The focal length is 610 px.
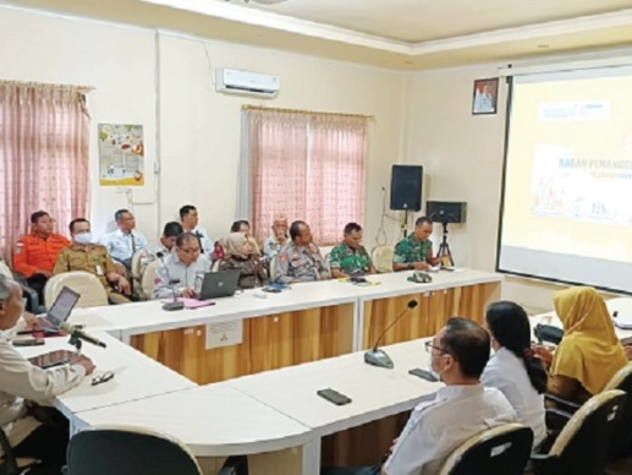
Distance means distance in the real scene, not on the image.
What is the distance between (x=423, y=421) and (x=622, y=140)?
17.4 feet

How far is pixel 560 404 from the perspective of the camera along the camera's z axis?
2.86 m

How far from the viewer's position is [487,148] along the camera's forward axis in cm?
748

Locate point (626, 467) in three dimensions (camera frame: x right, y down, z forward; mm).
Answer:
(1384, 1023, 2780)

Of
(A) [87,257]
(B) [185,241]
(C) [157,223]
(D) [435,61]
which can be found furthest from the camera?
(D) [435,61]

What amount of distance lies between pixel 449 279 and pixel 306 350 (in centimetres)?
161

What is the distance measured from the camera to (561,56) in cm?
680

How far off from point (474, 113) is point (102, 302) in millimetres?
5189

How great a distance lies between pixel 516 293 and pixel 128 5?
206 inches

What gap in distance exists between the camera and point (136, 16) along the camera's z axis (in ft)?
17.9

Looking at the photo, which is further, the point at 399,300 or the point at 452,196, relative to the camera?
the point at 452,196

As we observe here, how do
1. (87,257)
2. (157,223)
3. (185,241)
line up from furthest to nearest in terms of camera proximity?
1. (157,223)
2. (87,257)
3. (185,241)

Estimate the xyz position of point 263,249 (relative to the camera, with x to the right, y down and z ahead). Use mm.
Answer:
(-586, 129, 6768)

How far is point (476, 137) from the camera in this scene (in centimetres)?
760

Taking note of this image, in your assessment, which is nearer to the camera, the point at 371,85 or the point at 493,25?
the point at 493,25

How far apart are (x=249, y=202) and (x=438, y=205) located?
8.11ft

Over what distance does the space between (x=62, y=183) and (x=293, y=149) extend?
2.67m

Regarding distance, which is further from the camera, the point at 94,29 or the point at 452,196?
the point at 452,196

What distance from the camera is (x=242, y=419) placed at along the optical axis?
2.19m

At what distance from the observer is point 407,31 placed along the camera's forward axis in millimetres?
6435

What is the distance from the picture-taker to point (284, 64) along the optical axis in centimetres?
704

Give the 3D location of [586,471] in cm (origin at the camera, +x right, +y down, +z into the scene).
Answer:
(99, 86, 228)

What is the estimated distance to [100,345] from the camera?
2.85 metres
